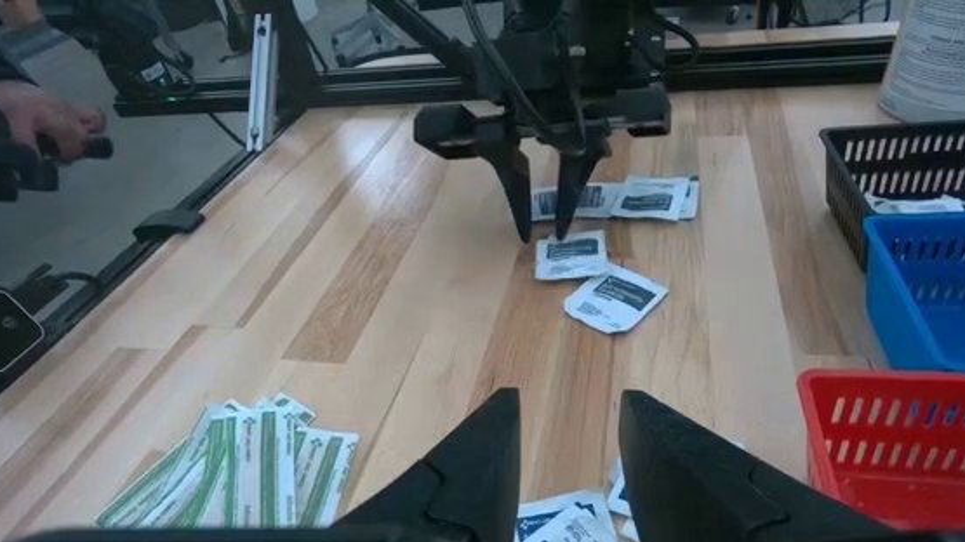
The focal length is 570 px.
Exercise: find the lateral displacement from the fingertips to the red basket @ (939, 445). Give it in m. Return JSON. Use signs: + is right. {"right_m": 0.167}
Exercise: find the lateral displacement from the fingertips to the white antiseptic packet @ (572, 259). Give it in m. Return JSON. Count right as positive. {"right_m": 0.028}
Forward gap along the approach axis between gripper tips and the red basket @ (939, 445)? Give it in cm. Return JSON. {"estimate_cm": 10.4}
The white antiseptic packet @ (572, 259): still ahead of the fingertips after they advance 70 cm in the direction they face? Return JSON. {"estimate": false}
